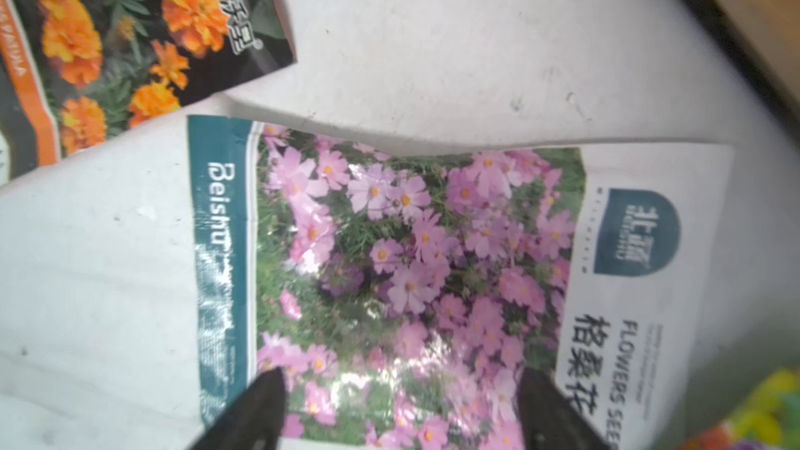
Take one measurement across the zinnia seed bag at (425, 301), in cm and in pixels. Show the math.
Physical size ≈ 17.0 cm
Opposite edges: (198, 289), (696, 317)
Size in pixels = sqrt((696 - 198)^2 + (317 - 289)^2) = 499 px
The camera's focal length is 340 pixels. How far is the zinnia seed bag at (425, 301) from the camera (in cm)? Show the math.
Depth = focal length * physical size / size in pixels = 340 * 17.0 / 499 = 11.6 cm
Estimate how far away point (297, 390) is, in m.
0.122
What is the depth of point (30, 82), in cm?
12.8
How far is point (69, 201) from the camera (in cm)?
13.5
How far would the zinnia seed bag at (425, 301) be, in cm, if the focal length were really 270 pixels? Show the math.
Depth = focal length * physical size / size in pixels = 270 * 17.0 / 499 = 9.2 cm
